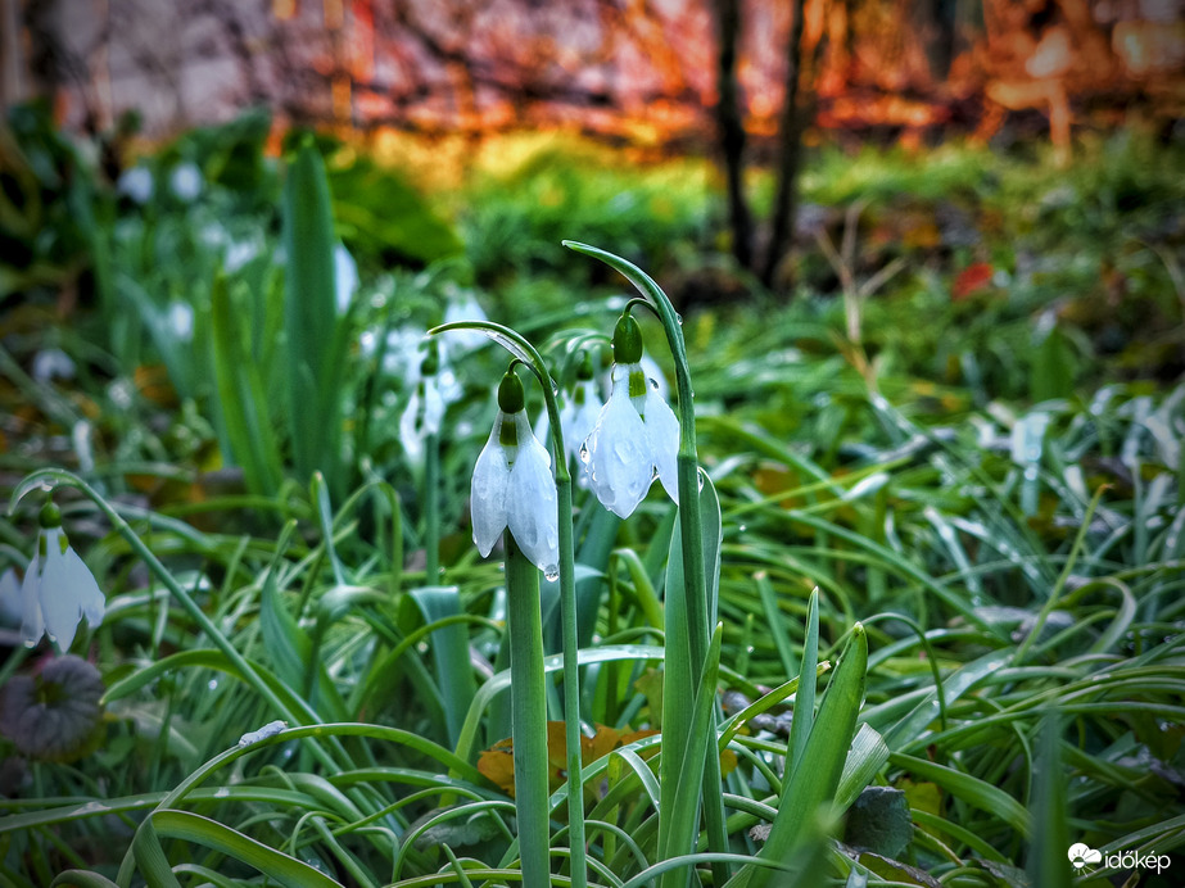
the white snowdrop petal at pixel (x=534, y=503) overall length (cm) = 2.3
the white snowdrop petal at pixel (x=534, y=503) distance to camera (cm) = 15.4
